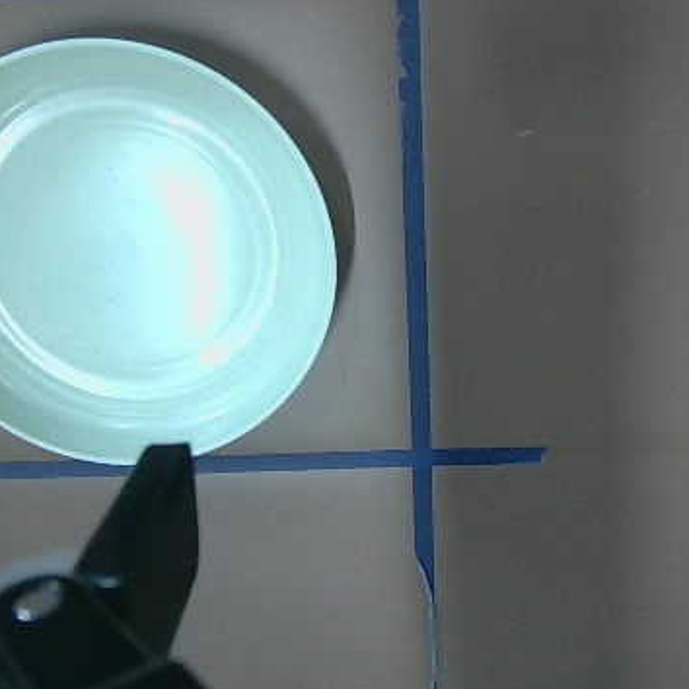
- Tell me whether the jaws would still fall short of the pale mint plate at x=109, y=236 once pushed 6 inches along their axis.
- Yes.
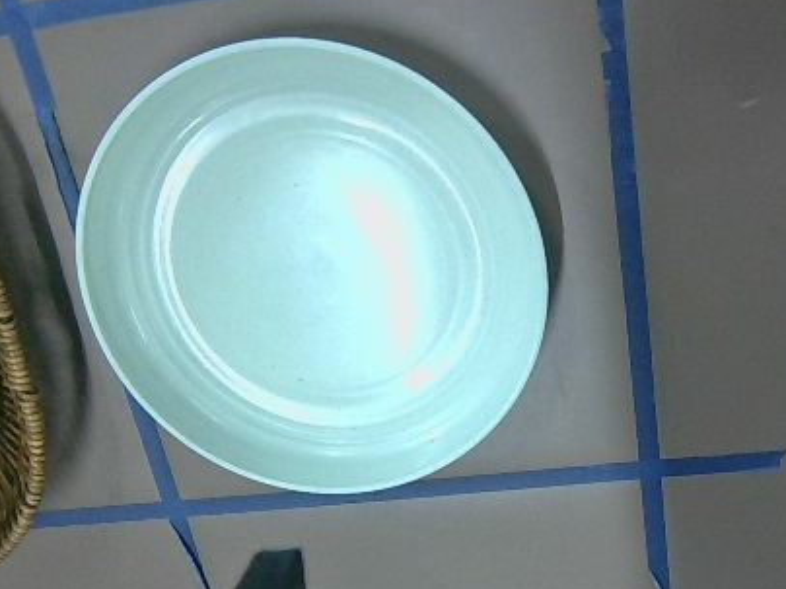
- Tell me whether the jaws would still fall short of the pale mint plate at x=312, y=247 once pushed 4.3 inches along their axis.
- Yes.
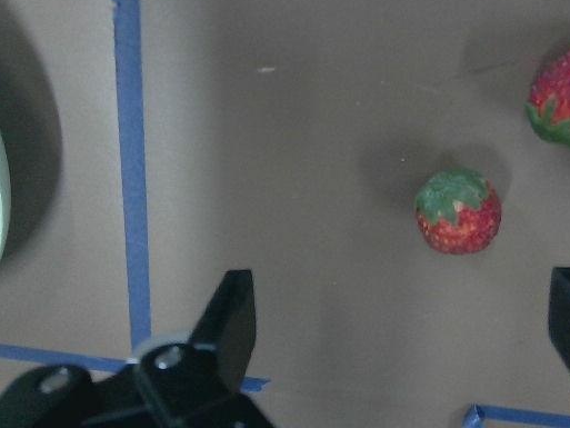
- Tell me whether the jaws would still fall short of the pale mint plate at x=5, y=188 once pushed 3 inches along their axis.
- No.
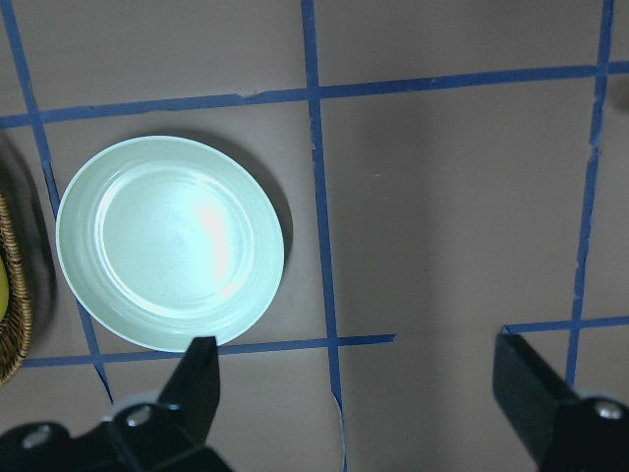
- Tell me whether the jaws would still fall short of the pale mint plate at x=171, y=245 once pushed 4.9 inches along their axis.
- Yes.
